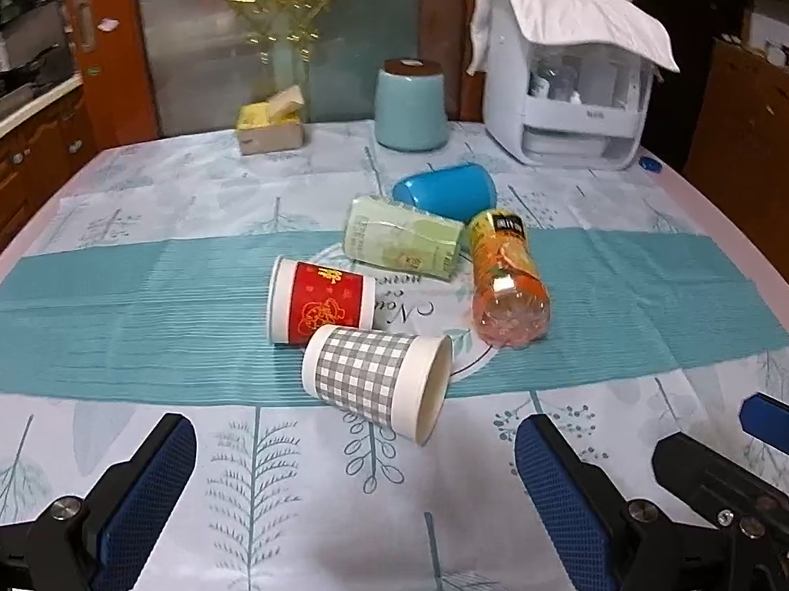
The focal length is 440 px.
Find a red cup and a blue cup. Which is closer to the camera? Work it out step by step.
Red cup: at (321, 302), depth ≈ 31.1 cm
Blue cup: at (446, 189), depth ≈ 44.1 cm
Compare the depths: 31.1 < 44.1
Closer: red cup
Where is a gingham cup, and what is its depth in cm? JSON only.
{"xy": [377, 382], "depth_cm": 25.5}
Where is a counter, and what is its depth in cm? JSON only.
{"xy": [707, 248], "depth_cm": 45.7}
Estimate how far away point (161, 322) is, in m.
0.373
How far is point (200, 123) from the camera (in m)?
0.767
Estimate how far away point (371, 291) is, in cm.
32.3
